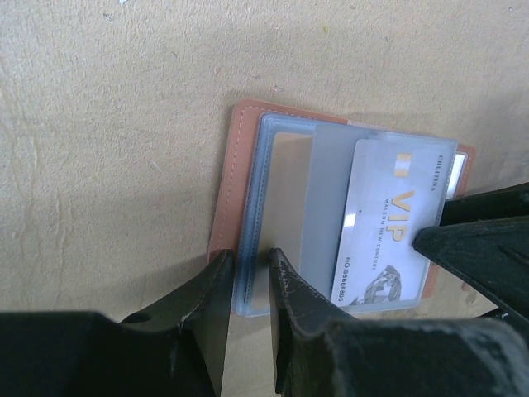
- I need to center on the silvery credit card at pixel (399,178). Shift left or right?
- That's right.
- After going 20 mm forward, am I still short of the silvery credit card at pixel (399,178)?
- yes
